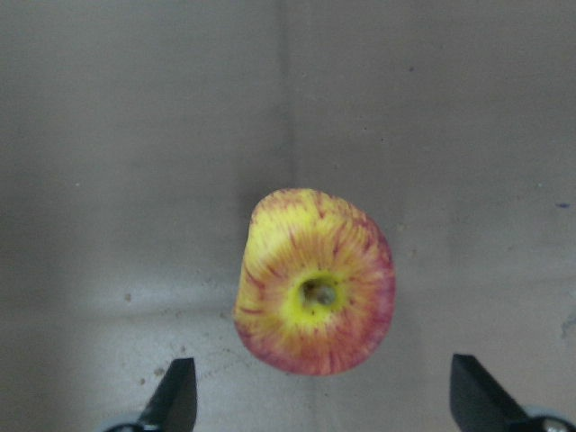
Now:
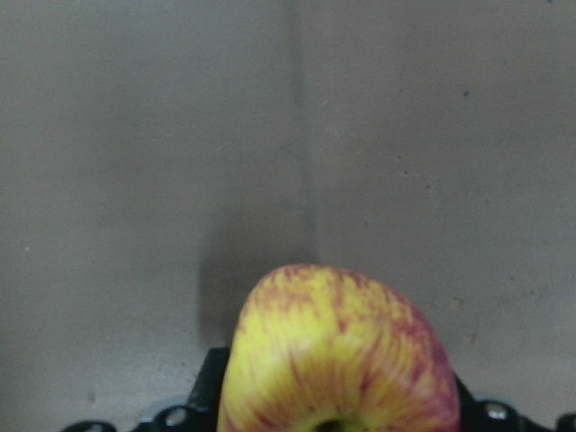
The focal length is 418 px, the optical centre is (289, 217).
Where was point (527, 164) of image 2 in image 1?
[456, 123]
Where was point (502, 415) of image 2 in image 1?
on the gripper
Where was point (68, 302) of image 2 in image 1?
[110, 225]
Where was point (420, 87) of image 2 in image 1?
[377, 64]
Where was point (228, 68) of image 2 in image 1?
[231, 47]
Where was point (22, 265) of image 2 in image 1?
[73, 196]
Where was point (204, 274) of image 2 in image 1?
[213, 204]
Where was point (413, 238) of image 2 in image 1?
[370, 178]
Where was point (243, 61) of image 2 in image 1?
[243, 42]
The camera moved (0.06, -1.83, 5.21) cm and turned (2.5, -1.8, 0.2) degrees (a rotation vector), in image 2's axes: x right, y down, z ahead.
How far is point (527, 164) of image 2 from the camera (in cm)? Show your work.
Same point in image 1: (456, 123)
Lens distortion: small
Without the rotation = (456, 123) rotated by (-2.5, 1.8, -0.2) degrees = (470, 140)
Disparity in x = 470 - 527 = -57 px
Pixels from centre = 470 - 289 = 181 px
Depth = (focal length * move right - pixels from centre * move ahead) / disparity = (418 * 0.06 - 181 * 5.21) / (-57) = (25.08 - 943.01) / (-57) = -917.93 / (-57) = 16.1 cm
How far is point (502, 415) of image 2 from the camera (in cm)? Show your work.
Same point in image 1: it moves with the camera, so can't triangulate
Depth ≈ 10.4 cm
